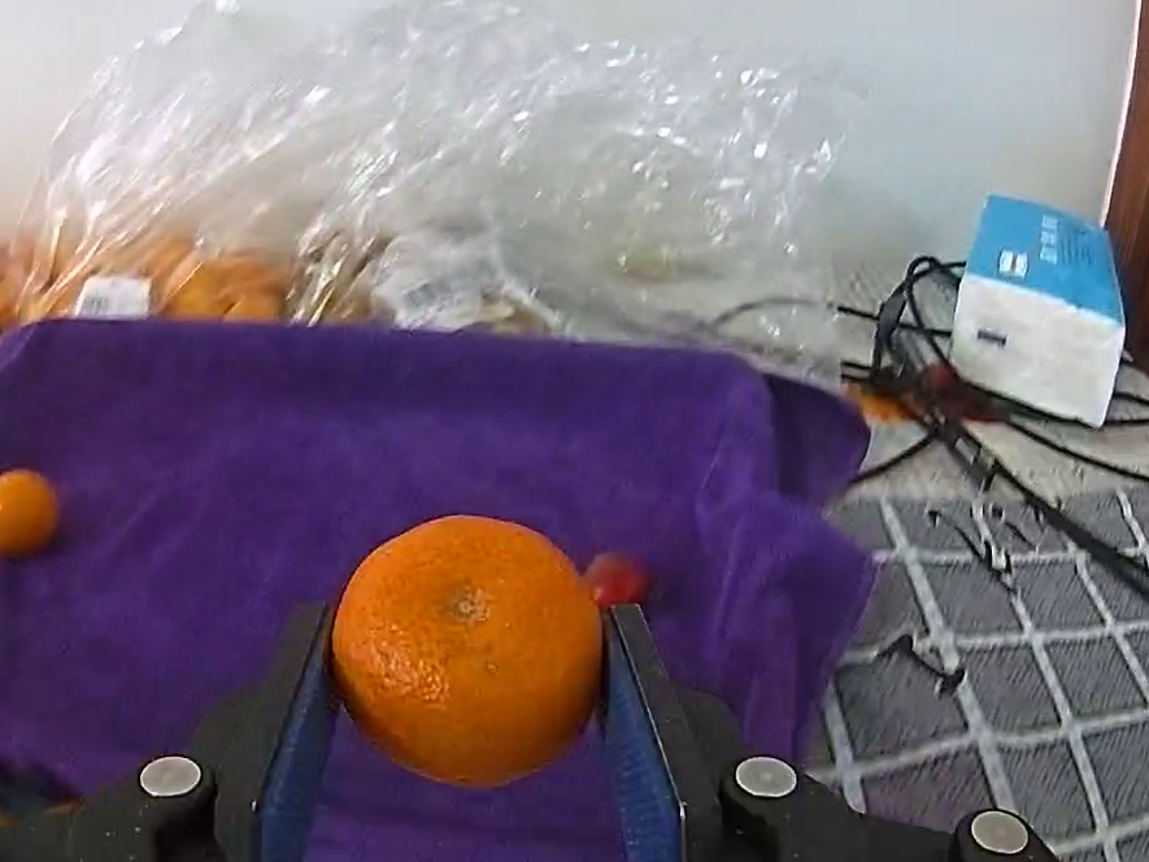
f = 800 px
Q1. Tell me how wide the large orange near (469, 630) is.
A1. Approximately 0.036 m.

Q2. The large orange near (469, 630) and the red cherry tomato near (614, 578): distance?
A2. I get 0.140 m.

